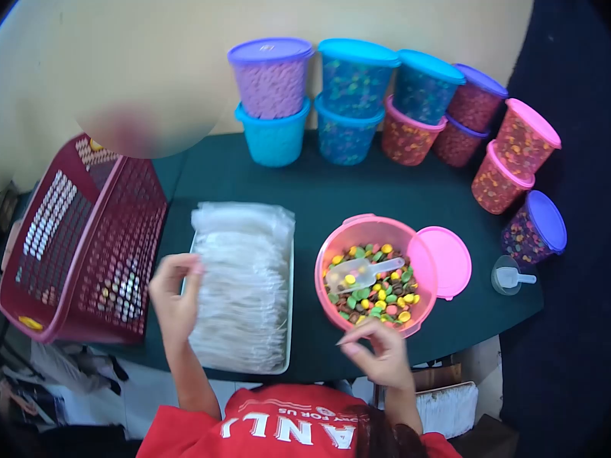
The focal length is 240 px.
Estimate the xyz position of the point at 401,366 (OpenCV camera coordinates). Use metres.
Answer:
(0.117, 0.167, 0.231)

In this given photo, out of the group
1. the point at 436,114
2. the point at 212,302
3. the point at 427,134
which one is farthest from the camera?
the point at 427,134

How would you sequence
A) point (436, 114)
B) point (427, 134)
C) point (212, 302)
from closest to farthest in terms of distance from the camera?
1. point (212, 302)
2. point (436, 114)
3. point (427, 134)

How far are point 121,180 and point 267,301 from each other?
0.385 metres

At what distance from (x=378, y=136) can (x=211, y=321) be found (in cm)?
75.6

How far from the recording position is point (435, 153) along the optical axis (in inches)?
30.16

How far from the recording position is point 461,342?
2.913 feet

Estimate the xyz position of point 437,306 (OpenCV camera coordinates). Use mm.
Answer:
(650, 388, 976)

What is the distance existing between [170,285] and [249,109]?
19.60 inches

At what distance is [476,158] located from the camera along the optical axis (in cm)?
70.1

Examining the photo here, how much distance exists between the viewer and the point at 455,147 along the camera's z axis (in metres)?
0.682

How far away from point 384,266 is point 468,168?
2.172ft

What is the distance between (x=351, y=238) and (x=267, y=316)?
22.9cm

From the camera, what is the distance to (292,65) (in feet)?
1.443

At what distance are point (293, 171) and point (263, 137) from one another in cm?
16.3

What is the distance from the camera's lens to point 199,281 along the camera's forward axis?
0.797ft

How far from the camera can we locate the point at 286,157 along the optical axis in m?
0.686

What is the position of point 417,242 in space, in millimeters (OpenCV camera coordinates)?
(299, 39, 575)

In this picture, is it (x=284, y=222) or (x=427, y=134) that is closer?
(x=284, y=222)

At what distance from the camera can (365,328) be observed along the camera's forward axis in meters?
0.240

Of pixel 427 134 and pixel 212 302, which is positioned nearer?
pixel 212 302

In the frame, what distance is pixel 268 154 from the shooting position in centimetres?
67.2
